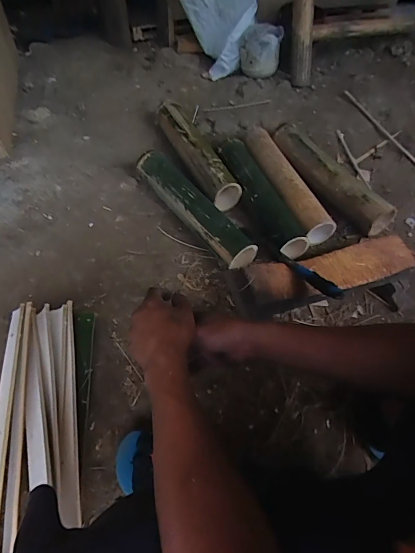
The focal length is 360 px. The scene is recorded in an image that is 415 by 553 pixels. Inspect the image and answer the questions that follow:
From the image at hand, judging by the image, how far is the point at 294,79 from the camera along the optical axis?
1583 mm

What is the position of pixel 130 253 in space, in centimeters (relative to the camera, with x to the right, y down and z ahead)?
(-21.0, -6.2, 97.3)

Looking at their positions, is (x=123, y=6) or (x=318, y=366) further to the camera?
(x=123, y=6)

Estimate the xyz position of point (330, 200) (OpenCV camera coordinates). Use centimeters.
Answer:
(37.9, -23.3, 109.7)

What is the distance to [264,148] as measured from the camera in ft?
3.830

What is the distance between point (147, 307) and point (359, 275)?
2.046ft

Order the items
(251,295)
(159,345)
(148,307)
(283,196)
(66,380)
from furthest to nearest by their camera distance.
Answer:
1. (283,196)
2. (251,295)
3. (66,380)
4. (148,307)
5. (159,345)

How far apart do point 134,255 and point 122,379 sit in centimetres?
36.4

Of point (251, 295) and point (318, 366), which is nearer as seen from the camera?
point (318, 366)

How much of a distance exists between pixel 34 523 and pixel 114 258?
28.60 inches

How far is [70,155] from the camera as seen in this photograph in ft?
3.855

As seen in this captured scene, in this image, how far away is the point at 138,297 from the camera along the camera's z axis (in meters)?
0.880

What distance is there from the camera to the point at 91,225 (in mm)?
1018

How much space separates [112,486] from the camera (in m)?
0.627

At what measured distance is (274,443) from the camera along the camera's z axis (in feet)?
2.263

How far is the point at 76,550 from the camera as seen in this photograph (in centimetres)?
26.1

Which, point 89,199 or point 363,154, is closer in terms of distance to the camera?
point 89,199

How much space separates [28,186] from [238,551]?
1.100m

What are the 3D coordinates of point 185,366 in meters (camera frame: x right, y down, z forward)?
(-0.023, 0.094, 0.370)

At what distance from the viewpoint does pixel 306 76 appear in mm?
1642

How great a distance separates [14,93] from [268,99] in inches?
37.85

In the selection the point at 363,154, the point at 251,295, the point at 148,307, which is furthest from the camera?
the point at 363,154

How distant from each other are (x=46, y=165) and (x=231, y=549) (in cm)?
114.8
